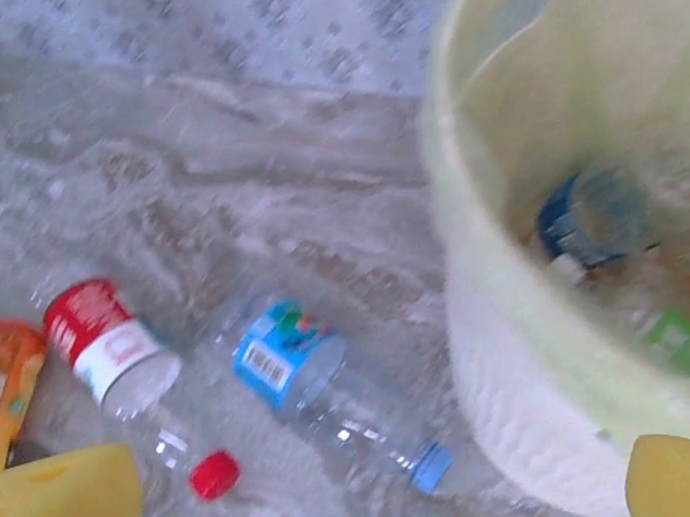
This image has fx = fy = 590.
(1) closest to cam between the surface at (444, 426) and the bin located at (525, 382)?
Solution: bin located at (525, 382)
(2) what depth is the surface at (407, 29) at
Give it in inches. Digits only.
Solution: 20.9
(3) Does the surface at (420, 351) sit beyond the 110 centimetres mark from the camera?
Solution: no
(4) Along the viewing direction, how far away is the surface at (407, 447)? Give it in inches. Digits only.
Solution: 16.8
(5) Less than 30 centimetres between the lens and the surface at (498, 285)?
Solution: yes
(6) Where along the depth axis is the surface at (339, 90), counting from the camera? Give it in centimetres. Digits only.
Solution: 61.8
